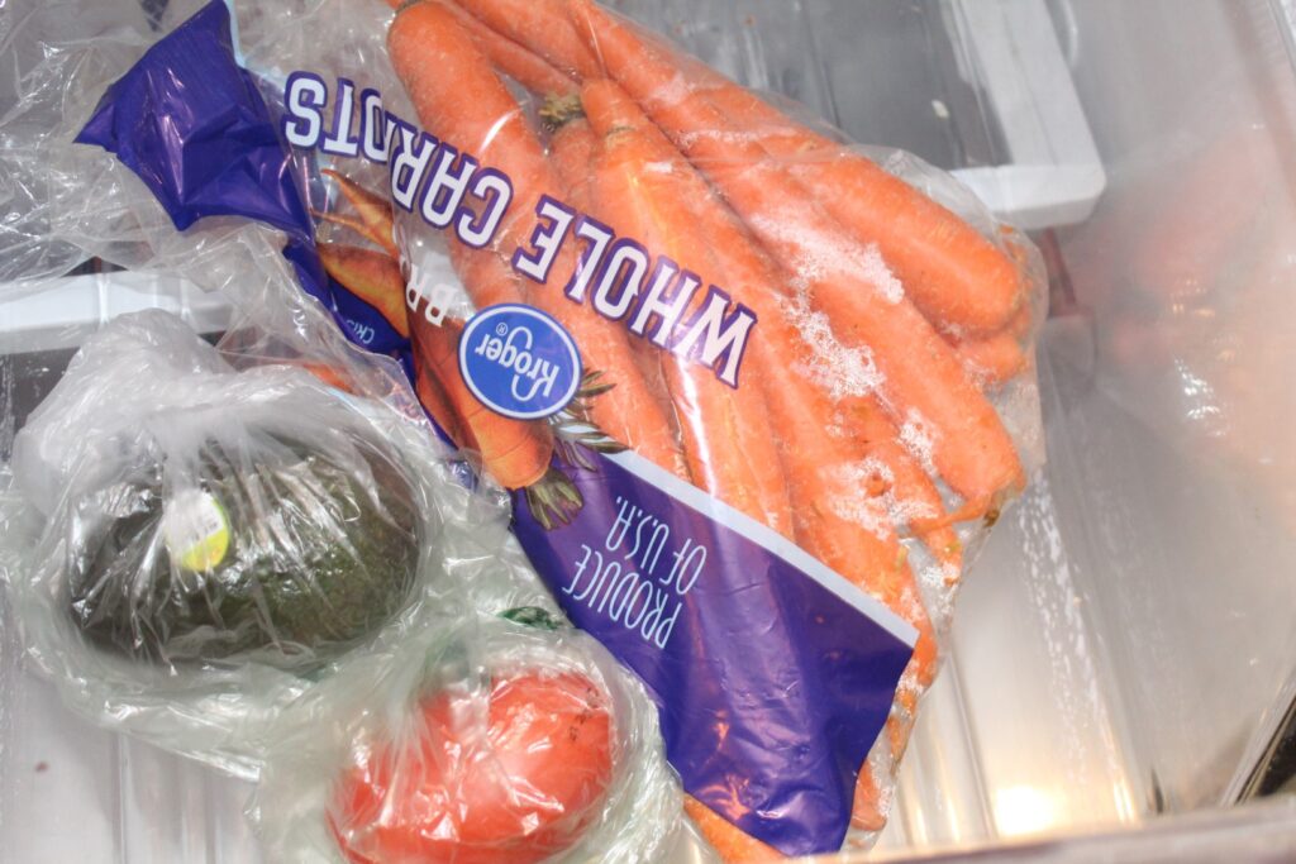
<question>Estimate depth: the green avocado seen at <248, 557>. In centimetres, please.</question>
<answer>~48.7 centimetres.</answer>
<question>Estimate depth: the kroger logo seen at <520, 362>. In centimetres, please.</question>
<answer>~52.3 centimetres.</answer>
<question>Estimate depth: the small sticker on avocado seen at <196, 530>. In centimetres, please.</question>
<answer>~48.6 centimetres.</answer>
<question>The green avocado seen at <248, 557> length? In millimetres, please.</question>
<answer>~100 millimetres.</answer>
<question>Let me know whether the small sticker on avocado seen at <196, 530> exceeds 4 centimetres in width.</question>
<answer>Nope.</answer>
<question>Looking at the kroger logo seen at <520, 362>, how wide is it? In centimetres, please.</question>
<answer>~3.9 centimetres.</answer>
